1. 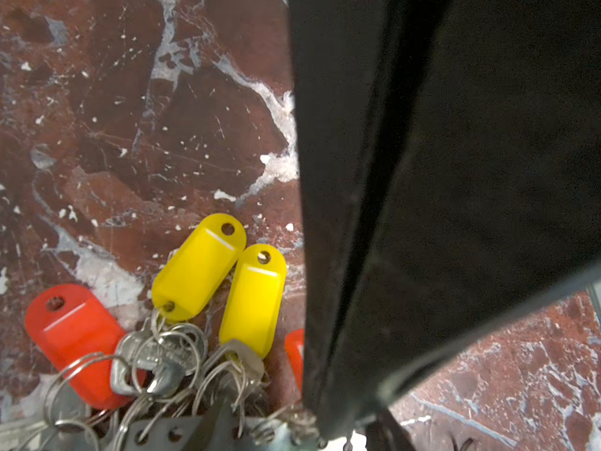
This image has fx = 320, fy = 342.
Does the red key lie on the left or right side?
Left
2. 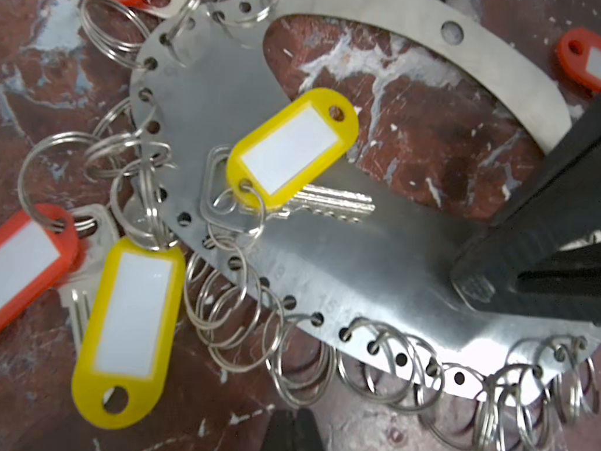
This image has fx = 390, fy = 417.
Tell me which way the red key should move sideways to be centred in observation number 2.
Left
